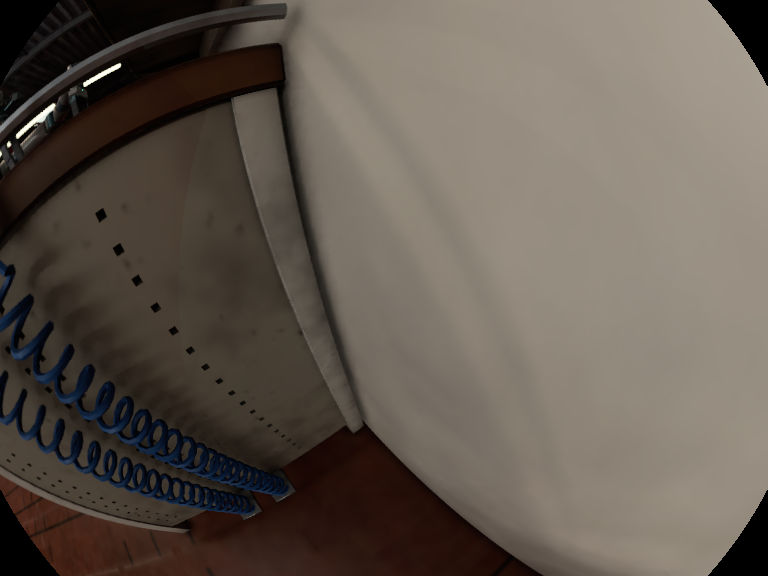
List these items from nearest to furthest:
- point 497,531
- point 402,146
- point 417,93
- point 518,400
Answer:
point 417,93 < point 402,146 < point 518,400 < point 497,531

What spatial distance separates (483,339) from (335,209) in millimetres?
160

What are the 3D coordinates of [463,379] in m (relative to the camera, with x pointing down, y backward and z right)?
(0.072, -0.190, 0.062)

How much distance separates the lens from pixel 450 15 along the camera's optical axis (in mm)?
62

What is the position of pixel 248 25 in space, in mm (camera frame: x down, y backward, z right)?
(-316, -167, -163)

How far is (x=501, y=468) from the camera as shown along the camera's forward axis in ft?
0.687

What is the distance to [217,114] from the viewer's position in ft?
0.523

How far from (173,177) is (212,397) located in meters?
0.305

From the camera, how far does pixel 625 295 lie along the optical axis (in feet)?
0.230

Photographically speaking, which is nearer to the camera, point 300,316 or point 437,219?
point 437,219

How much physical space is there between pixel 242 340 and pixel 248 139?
9.52 inches

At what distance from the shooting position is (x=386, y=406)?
1.388ft

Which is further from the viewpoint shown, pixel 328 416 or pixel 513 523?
pixel 328 416

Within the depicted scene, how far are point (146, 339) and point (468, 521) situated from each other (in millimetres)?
829

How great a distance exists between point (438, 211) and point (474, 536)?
837mm

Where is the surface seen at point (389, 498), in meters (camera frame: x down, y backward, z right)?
(0.601, -0.577, 0.016)

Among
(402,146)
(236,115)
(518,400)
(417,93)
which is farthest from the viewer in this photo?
(236,115)

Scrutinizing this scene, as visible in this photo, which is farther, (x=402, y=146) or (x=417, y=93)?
(x=402, y=146)

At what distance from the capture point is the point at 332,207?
0.223 meters

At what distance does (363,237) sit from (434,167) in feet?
0.325

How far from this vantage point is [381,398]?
420 mm

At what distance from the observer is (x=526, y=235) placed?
98 millimetres

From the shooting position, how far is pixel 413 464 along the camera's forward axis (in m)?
0.548
